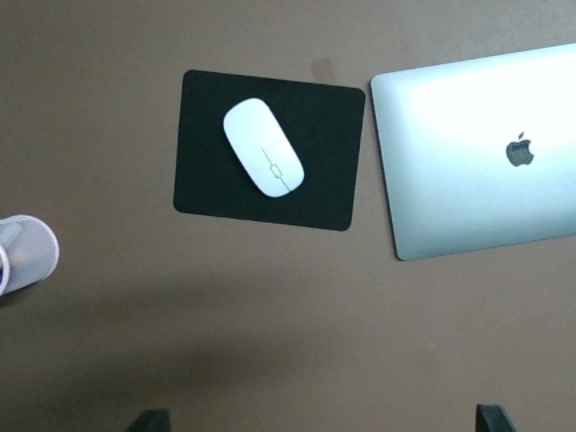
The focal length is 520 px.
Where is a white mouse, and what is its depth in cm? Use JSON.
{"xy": [258, 140], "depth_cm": 56.6}
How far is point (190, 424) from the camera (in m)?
0.63
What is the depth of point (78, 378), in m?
0.62
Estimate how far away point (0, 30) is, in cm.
57.5
